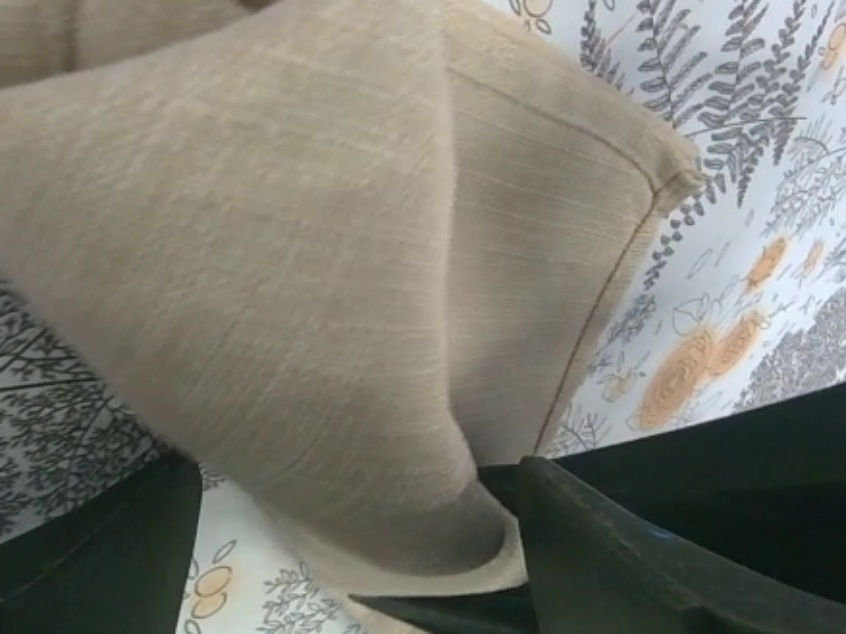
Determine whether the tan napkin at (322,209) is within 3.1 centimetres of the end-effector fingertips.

no

